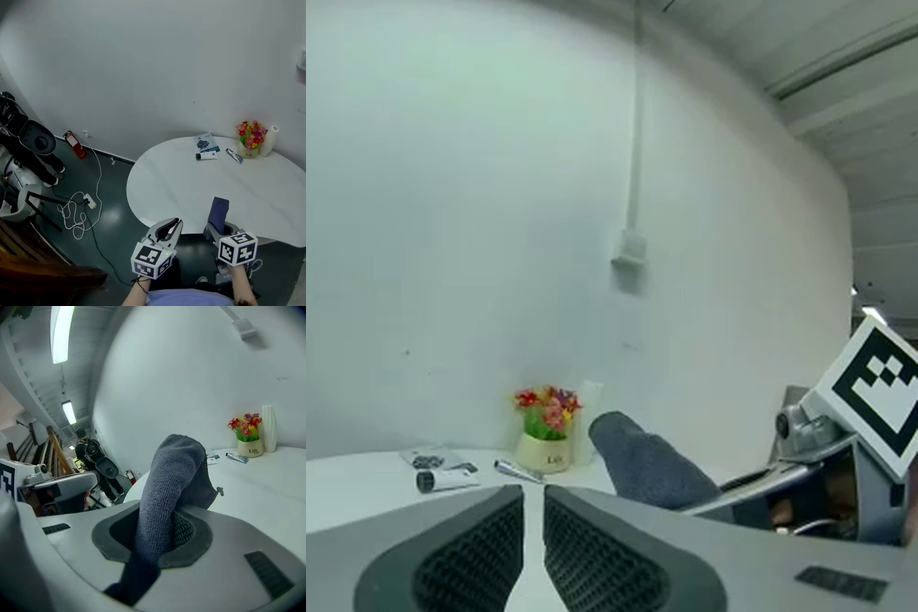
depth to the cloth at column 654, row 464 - 183mm
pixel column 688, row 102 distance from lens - 1065mm
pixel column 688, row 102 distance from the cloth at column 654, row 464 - 1298mm
